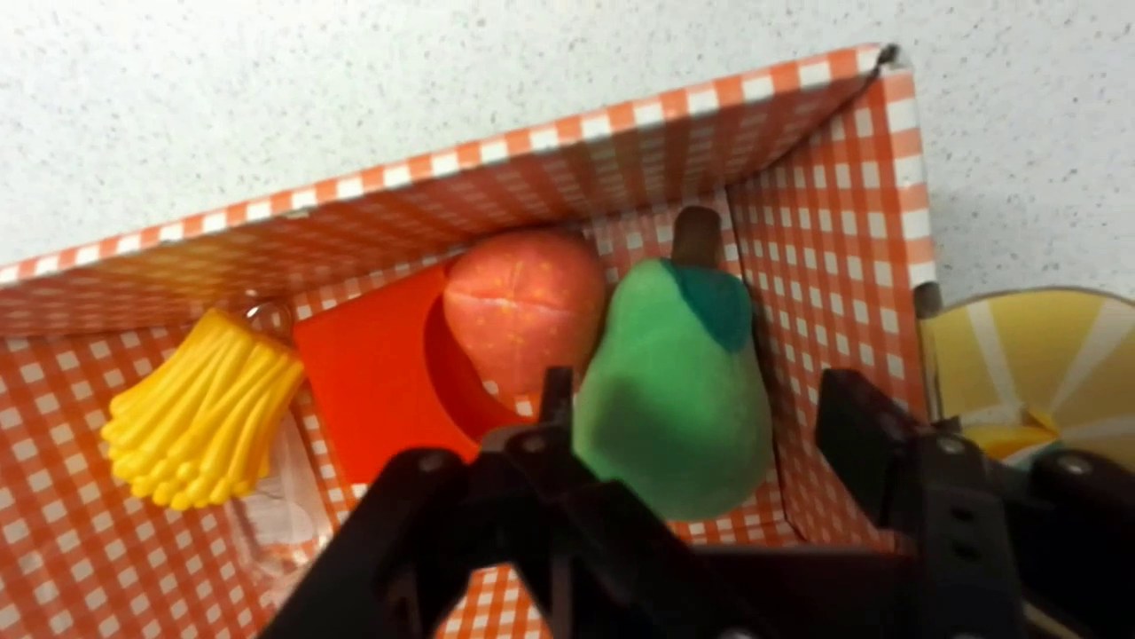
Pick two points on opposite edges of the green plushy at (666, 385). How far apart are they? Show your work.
Actual size ≈ 5.5 cm
Opposite edges: (592, 359), (770, 422)
Size in pixels = √((770 − 592)² + (422 − 359)²) = 189 px
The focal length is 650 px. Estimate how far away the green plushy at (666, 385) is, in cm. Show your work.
Distance = focal length × actual size ÷ size in pixels = 650 × 5.5 ÷ 189 = 18.9 cm
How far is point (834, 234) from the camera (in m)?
0.153
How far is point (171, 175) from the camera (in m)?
0.244
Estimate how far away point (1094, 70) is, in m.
0.206
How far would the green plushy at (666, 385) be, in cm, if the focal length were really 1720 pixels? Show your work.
Distance = focal length × actual size ÷ size in pixels = 1720 × 5.5 ÷ 189 = 50.1 cm
